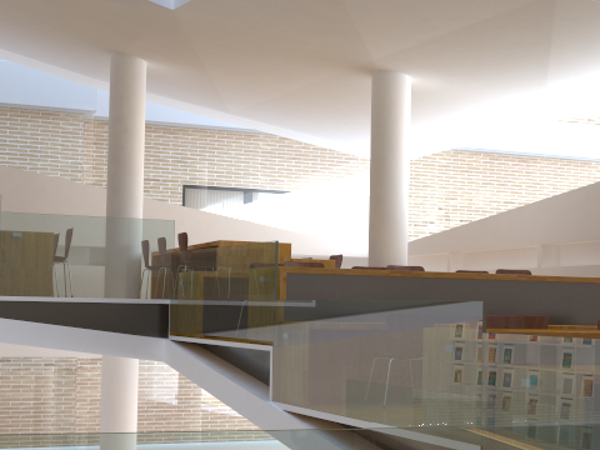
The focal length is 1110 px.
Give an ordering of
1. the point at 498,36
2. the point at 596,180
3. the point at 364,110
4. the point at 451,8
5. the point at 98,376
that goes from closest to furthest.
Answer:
the point at 451,8
the point at 498,36
the point at 596,180
the point at 364,110
the point at 98,376

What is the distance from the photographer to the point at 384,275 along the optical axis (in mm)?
8754

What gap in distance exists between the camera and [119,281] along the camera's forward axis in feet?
34.8

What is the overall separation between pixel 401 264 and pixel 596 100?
8.83 feet

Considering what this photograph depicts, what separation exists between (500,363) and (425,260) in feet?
32.2

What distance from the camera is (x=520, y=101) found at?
1249 cm

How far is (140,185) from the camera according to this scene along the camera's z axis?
44.1 feet

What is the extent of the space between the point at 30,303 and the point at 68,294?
0.41 m

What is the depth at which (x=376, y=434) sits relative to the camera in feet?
14.8

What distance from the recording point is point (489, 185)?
44.8 ft

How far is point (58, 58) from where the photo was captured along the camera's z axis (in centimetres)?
1465

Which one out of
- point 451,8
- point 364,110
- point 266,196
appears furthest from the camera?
point 266,196

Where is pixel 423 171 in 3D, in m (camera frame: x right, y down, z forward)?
(1.72, -0.74, 15.46)

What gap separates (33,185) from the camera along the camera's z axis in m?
14.8

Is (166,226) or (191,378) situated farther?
(166,226)

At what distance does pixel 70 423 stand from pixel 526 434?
1120cm

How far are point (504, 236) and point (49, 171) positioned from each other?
619cm

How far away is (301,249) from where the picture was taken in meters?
16.0

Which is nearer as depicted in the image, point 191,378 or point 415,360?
point 415,360

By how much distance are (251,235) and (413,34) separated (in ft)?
19.5

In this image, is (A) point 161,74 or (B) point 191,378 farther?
(A) point 161,74

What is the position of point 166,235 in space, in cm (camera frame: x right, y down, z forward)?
(-128, 11, 1079)

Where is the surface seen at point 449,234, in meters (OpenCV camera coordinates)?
(1.95, 0.12, 14.35)
